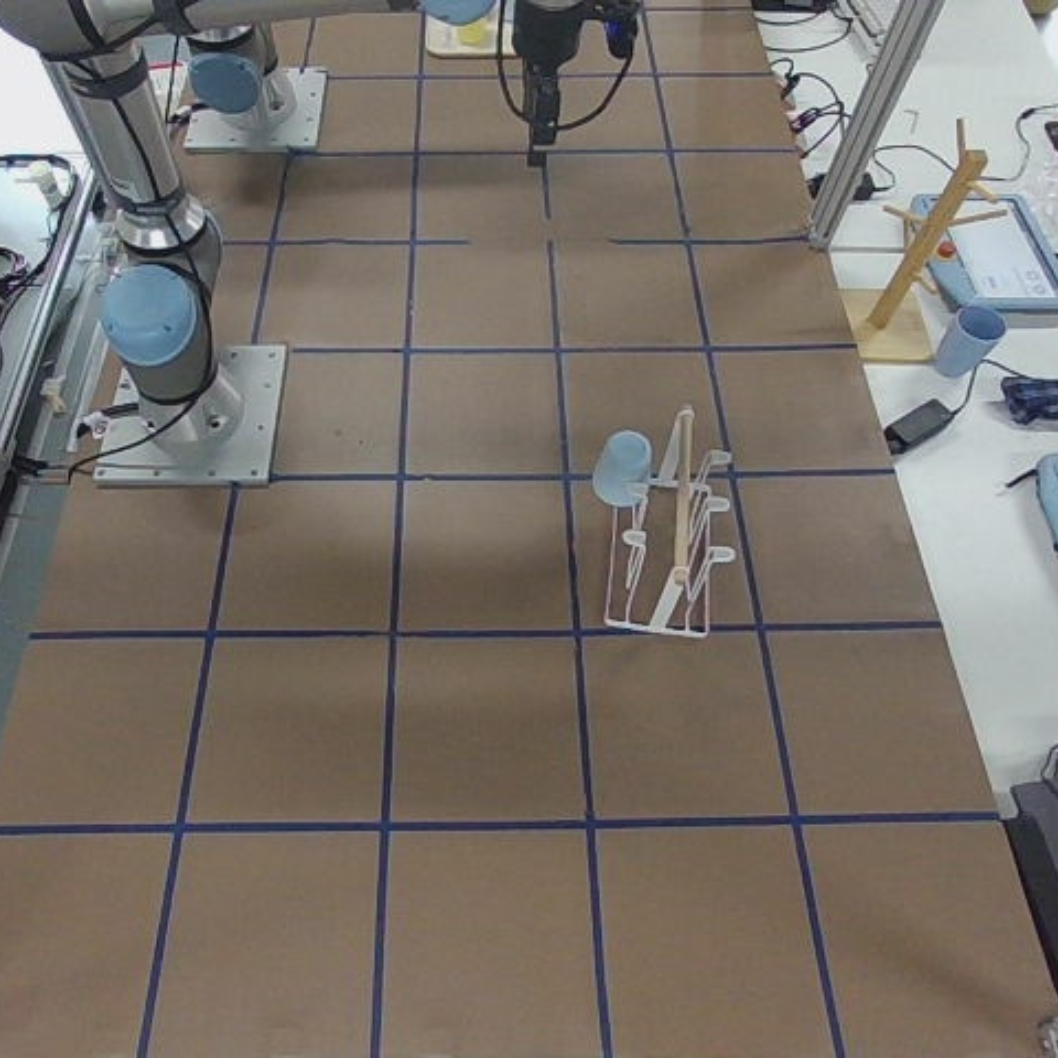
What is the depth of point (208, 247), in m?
1.11
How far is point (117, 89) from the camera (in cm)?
88.9
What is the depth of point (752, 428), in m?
1.22
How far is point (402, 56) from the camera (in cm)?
169.6
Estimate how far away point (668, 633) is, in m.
1.06
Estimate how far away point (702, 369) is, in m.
1.27
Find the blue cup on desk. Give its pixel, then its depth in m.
(975, 329), 1.310 m
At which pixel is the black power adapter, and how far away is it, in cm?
(933, 415), 130.0 cm
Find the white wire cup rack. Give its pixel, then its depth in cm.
(662, 545), 111.4 cm
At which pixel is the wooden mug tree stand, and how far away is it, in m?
(895, 320), 1.396 m
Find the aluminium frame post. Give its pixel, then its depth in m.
(876, 120), 1.193 m
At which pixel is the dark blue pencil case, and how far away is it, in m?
(1028, 402), 1.304 m
